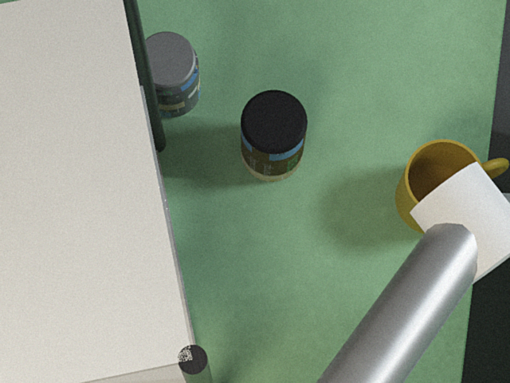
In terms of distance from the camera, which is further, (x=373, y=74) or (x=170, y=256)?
(x=373, y=74)

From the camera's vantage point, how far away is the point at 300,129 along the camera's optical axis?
1356mm

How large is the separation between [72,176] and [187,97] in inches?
17.56

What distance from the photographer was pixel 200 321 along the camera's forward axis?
56.47 inches

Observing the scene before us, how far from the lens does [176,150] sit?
147.7cm

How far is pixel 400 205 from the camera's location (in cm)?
143.6

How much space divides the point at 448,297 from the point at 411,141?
0.493 metres

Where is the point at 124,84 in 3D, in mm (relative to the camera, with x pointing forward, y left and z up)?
(1015, 96, 79)

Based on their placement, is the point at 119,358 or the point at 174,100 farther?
the point at 174,100

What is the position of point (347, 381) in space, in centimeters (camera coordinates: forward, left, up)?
(95.7, -6.4, -13.1)

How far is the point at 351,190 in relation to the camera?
146.8 centimetres

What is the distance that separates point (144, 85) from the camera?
1.249 metres

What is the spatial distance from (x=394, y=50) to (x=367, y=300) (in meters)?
0.276

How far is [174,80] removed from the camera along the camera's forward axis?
1384 millimetres

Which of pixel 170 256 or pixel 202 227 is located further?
pixel 202 227

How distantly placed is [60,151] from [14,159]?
0.034 m

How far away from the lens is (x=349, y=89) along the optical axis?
1494 mm

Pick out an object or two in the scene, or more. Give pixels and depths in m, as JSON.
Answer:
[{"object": "jar", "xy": [174, 73], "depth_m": 1.385}]
